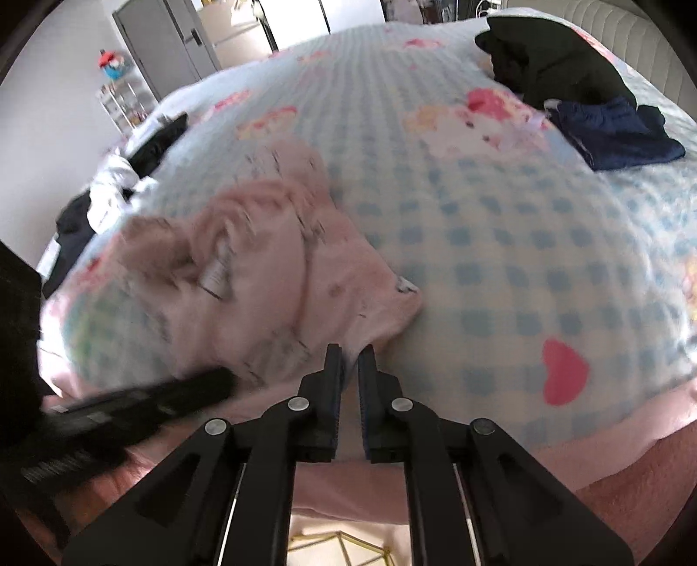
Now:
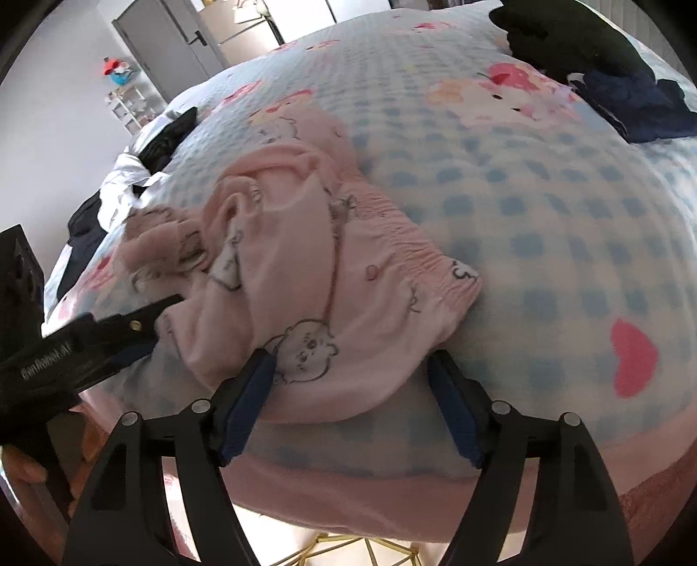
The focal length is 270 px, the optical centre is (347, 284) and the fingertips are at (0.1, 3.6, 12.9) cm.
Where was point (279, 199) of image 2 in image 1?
[262, 226]
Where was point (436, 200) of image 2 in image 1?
[394, 229]
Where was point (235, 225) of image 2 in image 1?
[224, 246]
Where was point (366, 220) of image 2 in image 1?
[332, 245]
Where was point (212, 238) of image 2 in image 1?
[200, 252]
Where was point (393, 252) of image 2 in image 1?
[353, 272]
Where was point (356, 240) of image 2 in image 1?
[323, 262]
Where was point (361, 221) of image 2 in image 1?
[328, 246]
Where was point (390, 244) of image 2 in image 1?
[350, 265]
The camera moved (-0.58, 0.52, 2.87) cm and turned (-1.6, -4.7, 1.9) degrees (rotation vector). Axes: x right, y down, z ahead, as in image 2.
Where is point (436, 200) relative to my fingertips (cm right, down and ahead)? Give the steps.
In image 1: (394, 229)
Lens distortion: too large to triangulate
Estimated depth ≈ 13.9 cm
Right of the camera ≈ 4.9 cm
Down from the camera ≈ -4.7 cm
From the fingertips = (right, down, depth) - fingertips = (4.9, -4.7, 13.9) - (0.1, 3.6, 12.9) = (4.8, -8.3, 1.0) cm
Between the fingers? no
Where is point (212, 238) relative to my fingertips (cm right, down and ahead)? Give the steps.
In image 1: (200, 252)
Lens distortion: too large to triangulate
Estimated depth ≈ 13.3 cm
Right of the camera ≈ -7.4 cm
Down from the camera ≈ -2.5 cm
From the fingertips = (right, down, depth) - fingertips = (-7.4, -2.5, 13.3) - (0.1, 3.6, 12.9) = (-7.5, -6.1, 0.4) cm
Between the fingers? no
